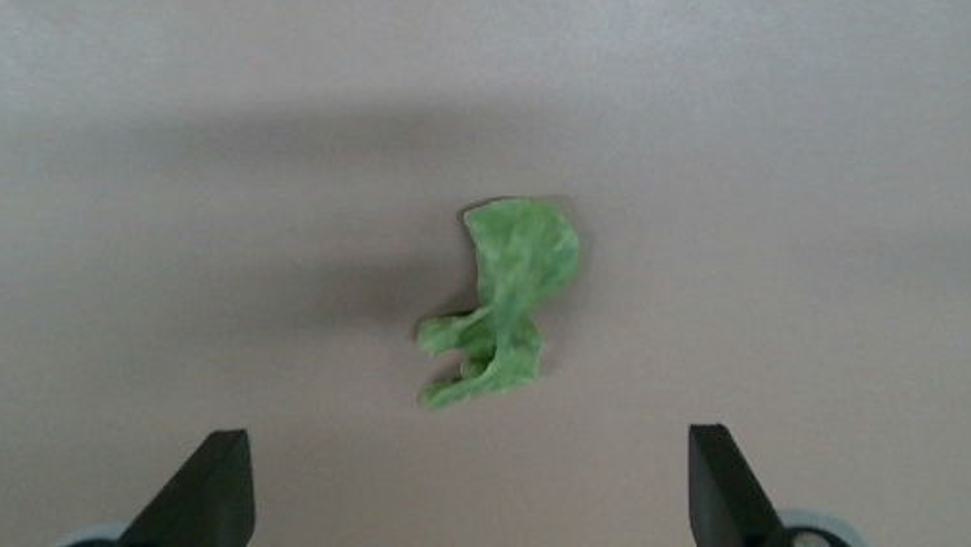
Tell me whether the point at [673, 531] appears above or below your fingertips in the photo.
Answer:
below
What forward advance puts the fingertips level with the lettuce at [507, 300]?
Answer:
~22.6 centimeters
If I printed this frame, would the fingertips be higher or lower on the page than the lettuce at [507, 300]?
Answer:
lower
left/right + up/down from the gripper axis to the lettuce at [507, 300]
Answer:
right 0.6 centimeters and down 3.8 centimeters
